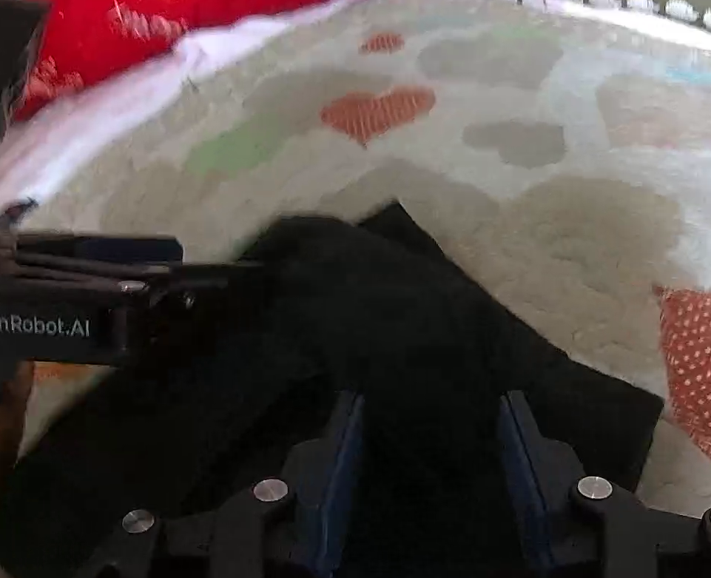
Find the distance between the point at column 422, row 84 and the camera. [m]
0.353
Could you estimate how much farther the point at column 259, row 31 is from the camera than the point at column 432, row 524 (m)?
0.451
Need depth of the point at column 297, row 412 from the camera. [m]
0.151
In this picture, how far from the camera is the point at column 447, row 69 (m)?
0.358
